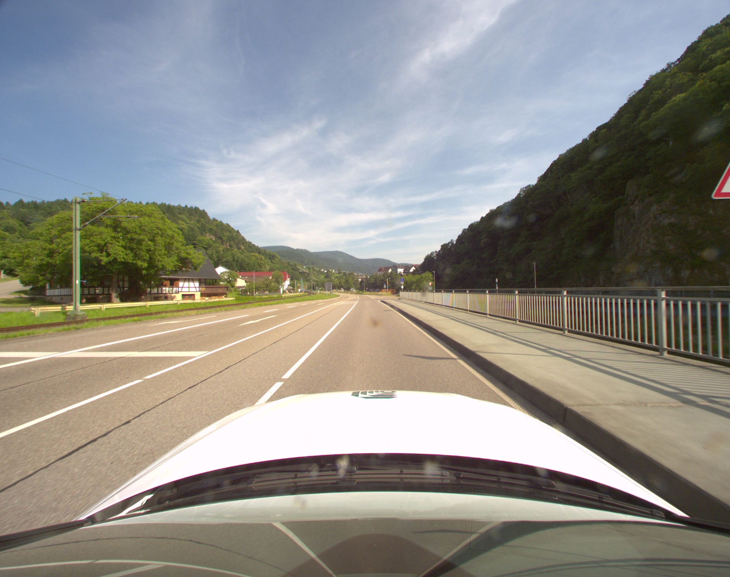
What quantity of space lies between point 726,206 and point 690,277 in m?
13.7

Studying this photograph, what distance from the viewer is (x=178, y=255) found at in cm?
3658

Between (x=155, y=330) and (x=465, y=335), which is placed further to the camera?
(x=155, y=330)

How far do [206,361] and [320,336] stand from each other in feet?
11.9

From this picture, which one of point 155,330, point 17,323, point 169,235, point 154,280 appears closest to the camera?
point 155,330

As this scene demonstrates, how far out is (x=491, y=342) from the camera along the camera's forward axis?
21.0 feet

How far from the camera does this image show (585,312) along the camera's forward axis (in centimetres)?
659

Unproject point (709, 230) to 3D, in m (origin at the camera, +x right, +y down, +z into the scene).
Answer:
(58.52, -9.60, 47.10)

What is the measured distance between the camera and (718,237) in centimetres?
4610

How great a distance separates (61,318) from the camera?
17024mm

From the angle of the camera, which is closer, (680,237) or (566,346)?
(566,346)

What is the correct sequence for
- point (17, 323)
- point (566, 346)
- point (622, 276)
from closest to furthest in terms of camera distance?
point (566, 346)
point (17, 323)
point (622, 276)

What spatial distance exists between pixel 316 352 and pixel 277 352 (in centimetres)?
96

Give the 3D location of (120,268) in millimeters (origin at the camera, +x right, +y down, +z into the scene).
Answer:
(-27870, -2036, 30475)

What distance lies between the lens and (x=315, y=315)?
1663cm

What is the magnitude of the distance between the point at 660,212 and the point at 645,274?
14.9 m

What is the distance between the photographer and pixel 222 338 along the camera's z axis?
8.87 m

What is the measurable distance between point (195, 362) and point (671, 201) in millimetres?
82038

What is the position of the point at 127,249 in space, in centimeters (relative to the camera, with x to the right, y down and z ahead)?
(-2701, -415, 3036)

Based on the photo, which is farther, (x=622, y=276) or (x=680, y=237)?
(x=622, y=276)

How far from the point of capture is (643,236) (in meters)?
58.8

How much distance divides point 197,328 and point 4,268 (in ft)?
291

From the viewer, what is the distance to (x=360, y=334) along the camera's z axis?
30.3ft
